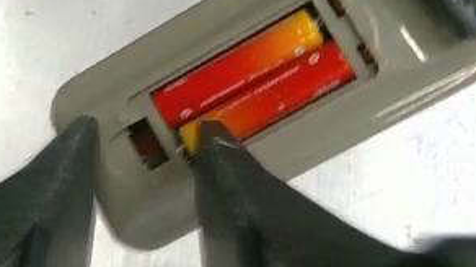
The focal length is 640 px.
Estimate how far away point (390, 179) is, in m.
0.348
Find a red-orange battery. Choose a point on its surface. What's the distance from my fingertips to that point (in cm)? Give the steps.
Where the fingertips would meet: pixel (145, 137), depth ≈ 14.9 cm
Red-orange battery: pixel (321, 70), depth ≈ 14.3 cm
Ahead = object depth - fingertip depth = 14.3 - 14.9 = -0.6 cm
Right of the fingertips ≈ 3.9 cm
Down from the fingertips ≈ -1.6 cm
Straight-line distance = sqrt(ahead^2 + right^2 + down^2) = sqrt((-0.6)^2 + 3.9^2 + (-1.6)^2) = 4.3 cm
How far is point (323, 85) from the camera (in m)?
0.143
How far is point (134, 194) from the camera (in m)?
0.149
